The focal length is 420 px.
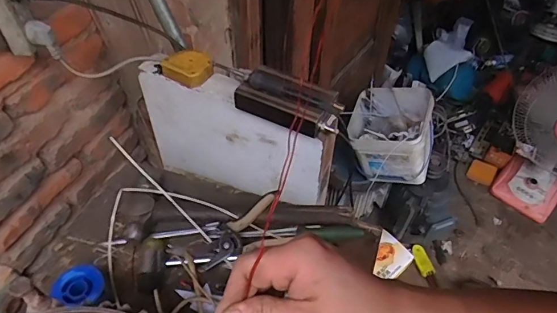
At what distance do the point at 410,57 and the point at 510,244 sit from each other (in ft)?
2.722

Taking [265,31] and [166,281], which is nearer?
[166,281]

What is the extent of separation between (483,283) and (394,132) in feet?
2.190

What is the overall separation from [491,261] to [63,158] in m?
1.360

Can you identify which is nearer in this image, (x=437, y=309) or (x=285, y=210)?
(x=437, y=309)

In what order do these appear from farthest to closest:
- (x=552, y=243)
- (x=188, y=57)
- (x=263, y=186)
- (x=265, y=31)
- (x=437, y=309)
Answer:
(x=552, y=243), (x=265, y=31), (x=263, y=186), (x=188, y=57), (x=437, y=309)

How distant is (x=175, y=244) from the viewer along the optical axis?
0.673 meters

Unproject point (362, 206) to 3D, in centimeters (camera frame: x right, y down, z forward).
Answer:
(27.5, 16.4, 134.9)

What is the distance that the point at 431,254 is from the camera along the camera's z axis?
142.1 centimetres

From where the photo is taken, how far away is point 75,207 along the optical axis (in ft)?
3.186

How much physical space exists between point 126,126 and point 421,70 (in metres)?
1.206

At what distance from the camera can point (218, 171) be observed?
0.865m

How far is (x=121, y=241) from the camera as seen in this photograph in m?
0.674

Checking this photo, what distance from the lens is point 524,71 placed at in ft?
5.681

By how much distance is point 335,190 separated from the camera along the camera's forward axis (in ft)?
4.400

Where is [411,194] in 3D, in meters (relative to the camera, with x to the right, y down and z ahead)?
(0.413, 0.117, 1.272)

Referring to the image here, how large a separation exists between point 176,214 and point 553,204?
1459 millimetres

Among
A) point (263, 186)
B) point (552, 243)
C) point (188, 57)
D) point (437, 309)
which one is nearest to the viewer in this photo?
point (437, 309)

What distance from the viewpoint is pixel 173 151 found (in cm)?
89.0

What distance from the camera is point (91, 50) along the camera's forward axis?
35.28 inches

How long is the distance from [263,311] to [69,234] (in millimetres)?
527

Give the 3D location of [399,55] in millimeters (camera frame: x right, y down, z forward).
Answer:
(496, -412, 1704)

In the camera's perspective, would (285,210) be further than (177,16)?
No
